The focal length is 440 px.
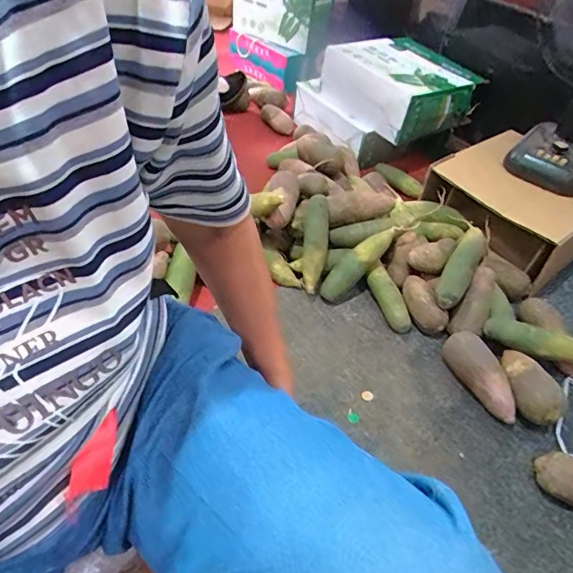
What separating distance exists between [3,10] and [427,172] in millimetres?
1044

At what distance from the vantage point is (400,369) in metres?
0.851

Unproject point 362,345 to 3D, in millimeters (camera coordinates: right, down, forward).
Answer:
(153, 119, 892)

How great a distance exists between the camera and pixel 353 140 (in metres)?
1.249

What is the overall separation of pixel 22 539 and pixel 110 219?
0.226 metres

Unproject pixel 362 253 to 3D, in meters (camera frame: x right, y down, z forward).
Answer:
(0.161, -0.071, 0.936)

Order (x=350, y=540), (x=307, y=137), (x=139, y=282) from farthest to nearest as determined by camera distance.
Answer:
(x=307, y=137)
(x=139, y=282)
(x=350, y=540)

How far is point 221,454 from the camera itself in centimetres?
28.0

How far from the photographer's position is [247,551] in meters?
0.240

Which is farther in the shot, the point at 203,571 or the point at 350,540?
the point at 203,571

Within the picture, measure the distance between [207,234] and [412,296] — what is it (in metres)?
0.610

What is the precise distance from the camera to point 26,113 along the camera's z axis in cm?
17.2

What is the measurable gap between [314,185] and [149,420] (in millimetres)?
761

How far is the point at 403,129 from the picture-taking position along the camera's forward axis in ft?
3.721

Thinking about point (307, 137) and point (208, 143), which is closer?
point (208, 143)

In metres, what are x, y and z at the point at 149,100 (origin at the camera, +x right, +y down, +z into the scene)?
(-0.064, -0.087, 0.207)

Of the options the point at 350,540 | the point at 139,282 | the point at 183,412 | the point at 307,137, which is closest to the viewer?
the point at 350,540

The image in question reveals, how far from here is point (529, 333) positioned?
0.833 m

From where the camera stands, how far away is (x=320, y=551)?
0.718 feet

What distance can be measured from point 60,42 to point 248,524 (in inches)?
9.68

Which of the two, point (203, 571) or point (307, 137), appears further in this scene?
point (307, 137)

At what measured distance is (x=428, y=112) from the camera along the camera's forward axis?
1167mm

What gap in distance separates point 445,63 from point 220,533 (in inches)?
50.17
